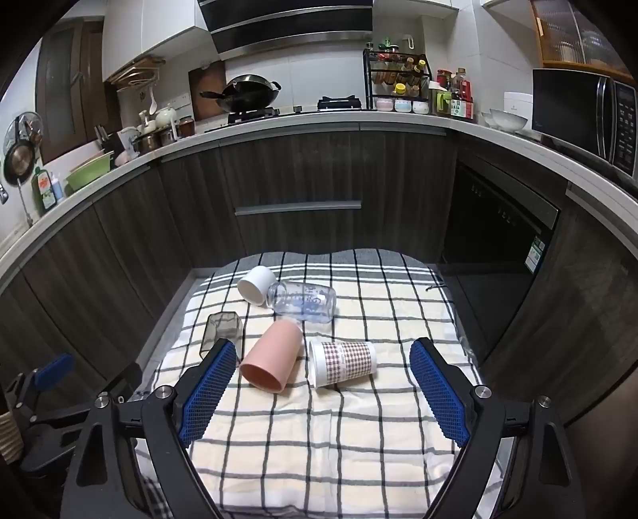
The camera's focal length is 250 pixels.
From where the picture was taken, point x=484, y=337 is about 68.0 centimeters away.
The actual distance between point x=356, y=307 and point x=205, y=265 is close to 111.5 centimeters.
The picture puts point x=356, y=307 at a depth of 48.1 centimeters.
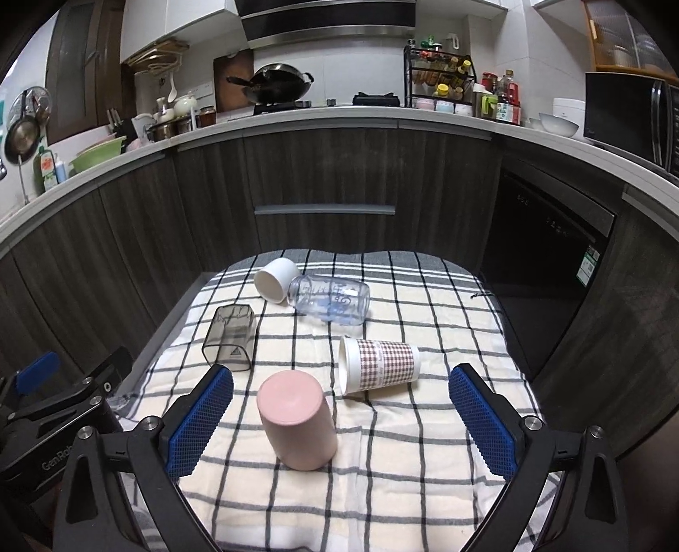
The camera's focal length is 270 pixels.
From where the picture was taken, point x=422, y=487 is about 20.2 centimeters away.
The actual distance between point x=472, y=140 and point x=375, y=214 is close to 48.7 centimeters.
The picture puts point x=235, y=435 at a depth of 26.0 centimeters.
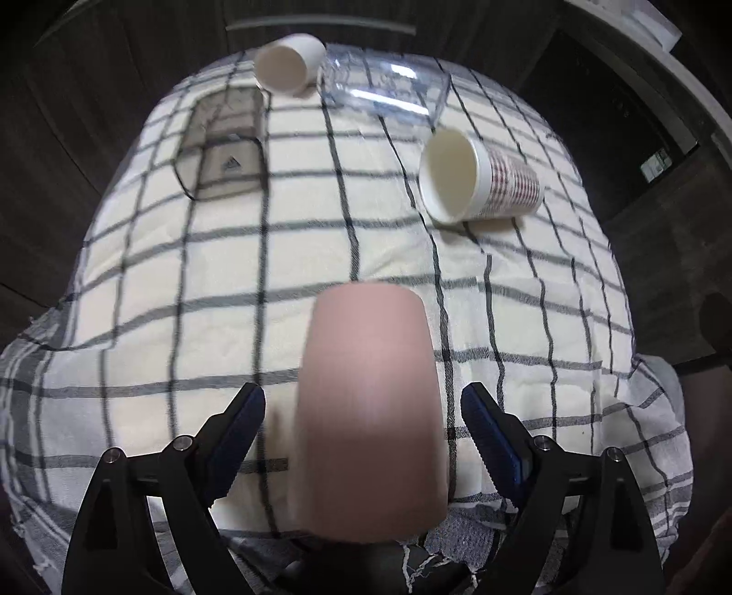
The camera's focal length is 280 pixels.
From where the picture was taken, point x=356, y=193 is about 20.5 centimeters away.
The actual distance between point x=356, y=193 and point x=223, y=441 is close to 19.0 centimeters.
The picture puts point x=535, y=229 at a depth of 22.6 centimeters.
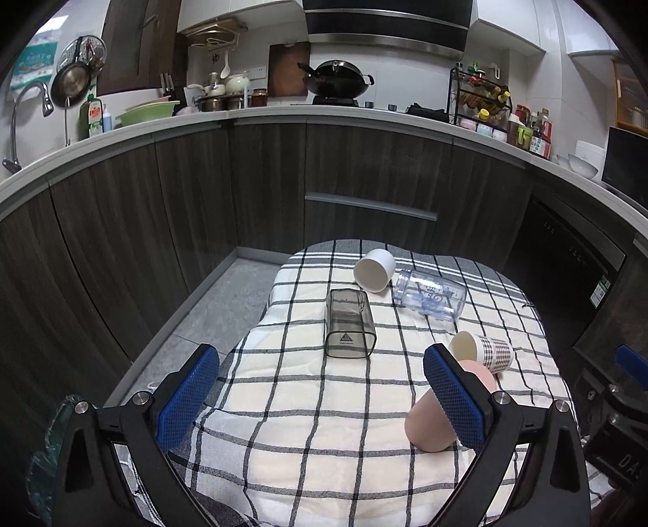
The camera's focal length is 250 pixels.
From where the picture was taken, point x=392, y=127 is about 80.0 centimeters away.
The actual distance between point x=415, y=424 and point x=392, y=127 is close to 94.1 centimeters.
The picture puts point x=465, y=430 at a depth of 6.1 centimeters.
